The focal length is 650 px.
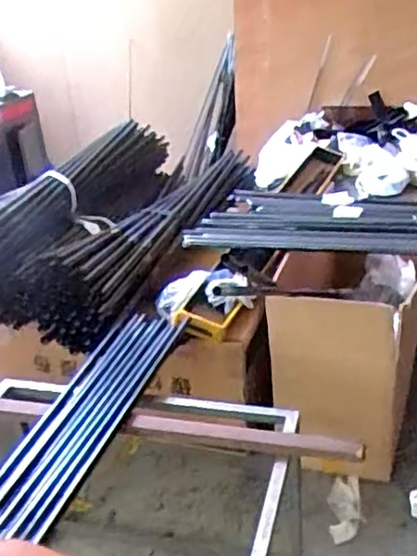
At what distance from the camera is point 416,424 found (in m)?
1.86

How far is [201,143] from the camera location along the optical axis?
2.85 m

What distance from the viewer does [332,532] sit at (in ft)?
5.37

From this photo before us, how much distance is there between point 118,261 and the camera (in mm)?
1751

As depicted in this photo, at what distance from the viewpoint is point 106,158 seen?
2442 millimetres

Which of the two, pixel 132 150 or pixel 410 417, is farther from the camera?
pixel 132 150

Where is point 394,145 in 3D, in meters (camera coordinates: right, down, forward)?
(0.668, -0.479, 2.287)

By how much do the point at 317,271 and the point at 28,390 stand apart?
31.92 inches

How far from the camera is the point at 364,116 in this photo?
8.788ft

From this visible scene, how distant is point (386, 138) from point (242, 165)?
54.0 cm

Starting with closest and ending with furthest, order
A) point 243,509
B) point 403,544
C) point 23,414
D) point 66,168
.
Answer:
point 23,414
point 403,544
point 243,509
point 66,168

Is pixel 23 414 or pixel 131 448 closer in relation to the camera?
pixel 23 414

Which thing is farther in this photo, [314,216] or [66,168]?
[66,168]

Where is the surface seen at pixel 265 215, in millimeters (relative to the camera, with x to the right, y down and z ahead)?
(170, -187, 1929)

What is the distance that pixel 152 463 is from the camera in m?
1.93

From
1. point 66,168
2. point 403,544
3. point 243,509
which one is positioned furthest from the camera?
point 66,168

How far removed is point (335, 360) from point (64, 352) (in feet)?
2.53

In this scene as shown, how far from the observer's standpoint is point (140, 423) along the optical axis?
51.20 inches

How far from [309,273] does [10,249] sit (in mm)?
847

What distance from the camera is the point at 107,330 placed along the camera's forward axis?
1.61m

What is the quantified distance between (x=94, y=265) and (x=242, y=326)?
1.368 ft

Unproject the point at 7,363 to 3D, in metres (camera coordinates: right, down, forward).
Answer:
(-0.587, 0.252, 1.965)

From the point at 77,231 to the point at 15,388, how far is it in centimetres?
68.6
